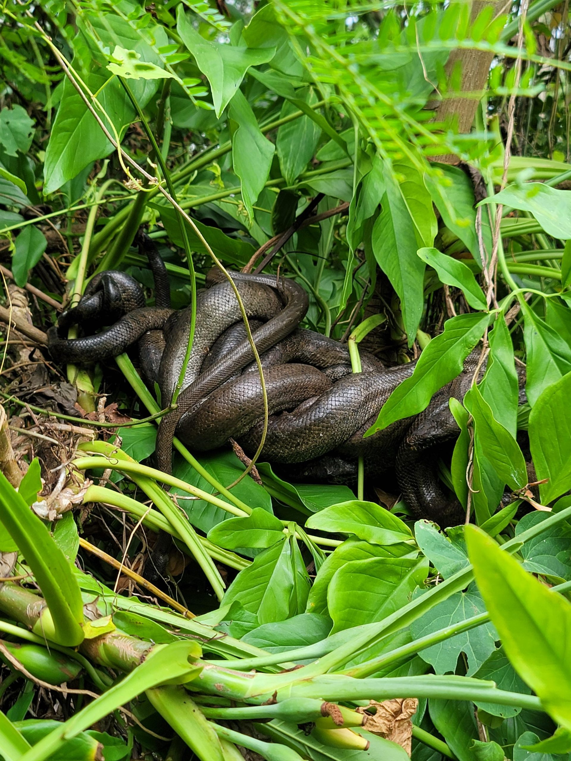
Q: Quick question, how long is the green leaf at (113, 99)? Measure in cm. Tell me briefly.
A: Somewhere around 19.0 centimetres.
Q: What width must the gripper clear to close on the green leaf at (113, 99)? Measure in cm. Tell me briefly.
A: Just about 7.8 centimetres.
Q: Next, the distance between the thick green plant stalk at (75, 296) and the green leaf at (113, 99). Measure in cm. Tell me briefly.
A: 25.5 centimetres
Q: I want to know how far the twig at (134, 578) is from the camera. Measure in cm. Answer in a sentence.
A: The twig at (134, 578) sits about 63.5 centimetres away.
